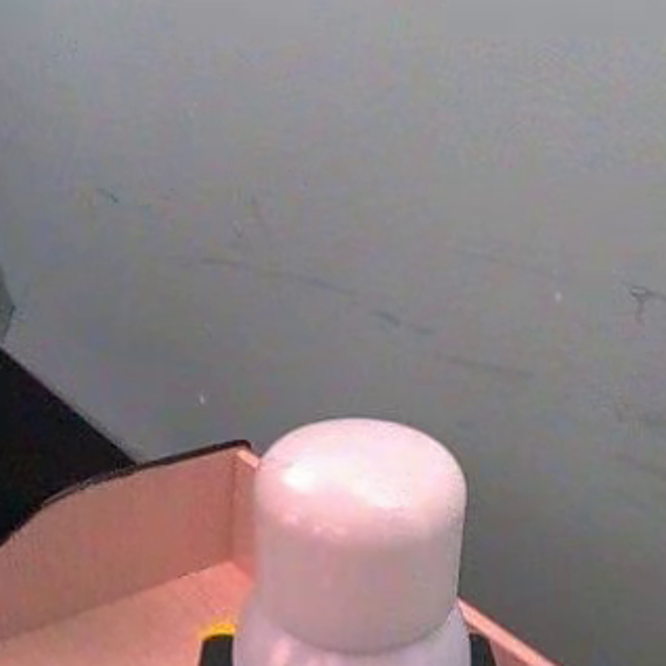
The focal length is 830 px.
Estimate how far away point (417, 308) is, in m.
0.365
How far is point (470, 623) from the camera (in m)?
0.248
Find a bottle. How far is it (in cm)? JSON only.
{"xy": [350, 648], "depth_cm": 12.7}
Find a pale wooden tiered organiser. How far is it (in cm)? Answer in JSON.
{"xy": [72, 631], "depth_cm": 30.8}
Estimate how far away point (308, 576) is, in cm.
12.4
